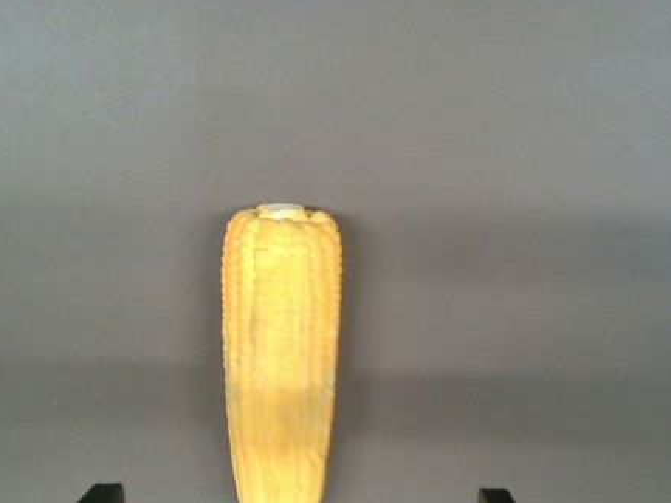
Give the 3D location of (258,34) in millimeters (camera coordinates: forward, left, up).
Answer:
(264, 33, 93)

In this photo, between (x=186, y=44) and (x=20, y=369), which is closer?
(x=186, y=44)

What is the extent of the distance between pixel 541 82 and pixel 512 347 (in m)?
0.123

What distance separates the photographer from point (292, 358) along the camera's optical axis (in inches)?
9.74

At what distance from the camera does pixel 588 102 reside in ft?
0.870

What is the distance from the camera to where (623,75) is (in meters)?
0.262

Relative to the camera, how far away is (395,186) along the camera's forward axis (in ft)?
0.902

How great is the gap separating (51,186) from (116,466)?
14.6 cm

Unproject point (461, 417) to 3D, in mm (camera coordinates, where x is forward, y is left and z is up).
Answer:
(296, -63, -83)

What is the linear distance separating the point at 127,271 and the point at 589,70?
0.750 ft

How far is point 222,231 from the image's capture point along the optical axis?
0.281m

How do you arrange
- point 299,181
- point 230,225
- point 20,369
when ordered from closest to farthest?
point 230,225 < point 299,181 < point 20,369

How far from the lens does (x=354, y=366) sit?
0.959 ft

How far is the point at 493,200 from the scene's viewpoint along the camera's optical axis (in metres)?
0.275

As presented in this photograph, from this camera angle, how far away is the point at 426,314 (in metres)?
0.286

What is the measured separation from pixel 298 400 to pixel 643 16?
0.725 ft

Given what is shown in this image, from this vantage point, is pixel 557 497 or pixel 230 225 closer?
pixel 230 225

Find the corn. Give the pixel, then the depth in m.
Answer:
(284,367), 0.248 m
